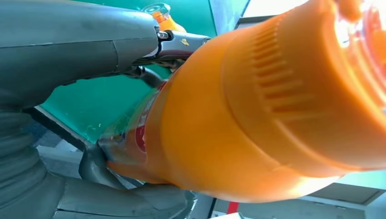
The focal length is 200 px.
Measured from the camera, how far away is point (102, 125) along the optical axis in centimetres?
33.6
